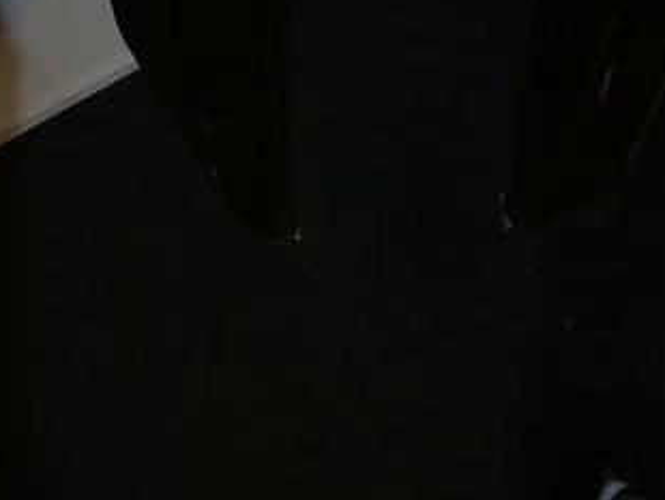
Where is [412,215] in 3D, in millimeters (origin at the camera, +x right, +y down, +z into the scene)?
(62, -26, 672)

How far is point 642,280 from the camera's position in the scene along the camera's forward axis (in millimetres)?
619

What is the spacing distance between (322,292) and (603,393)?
0.22 metres

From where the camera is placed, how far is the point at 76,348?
662mm

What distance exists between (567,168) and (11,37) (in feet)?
2.77

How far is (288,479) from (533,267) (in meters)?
0.24

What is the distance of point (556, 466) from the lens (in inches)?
22.28

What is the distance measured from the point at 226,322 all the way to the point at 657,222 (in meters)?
0.33

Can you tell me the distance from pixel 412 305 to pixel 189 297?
0.17 meters

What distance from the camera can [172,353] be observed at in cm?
64.8

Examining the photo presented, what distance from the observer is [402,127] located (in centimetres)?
71.1

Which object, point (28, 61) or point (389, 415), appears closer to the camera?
point (389, 415)

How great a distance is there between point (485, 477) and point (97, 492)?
0.28 meters

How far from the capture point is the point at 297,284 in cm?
66.0

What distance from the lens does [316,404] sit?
0.61 metres

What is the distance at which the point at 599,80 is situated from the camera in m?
0.08

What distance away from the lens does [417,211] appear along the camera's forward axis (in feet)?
2.21

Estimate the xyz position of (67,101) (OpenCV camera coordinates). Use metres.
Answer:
(-0.240, -0.133, 0.787)

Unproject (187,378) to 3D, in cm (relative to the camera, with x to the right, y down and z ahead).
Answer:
(-10.9, 9.6, 63.7)
